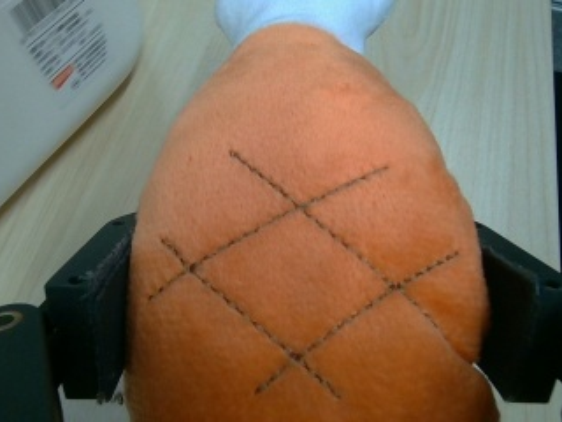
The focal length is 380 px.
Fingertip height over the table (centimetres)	3.4
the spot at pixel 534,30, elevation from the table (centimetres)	0.0
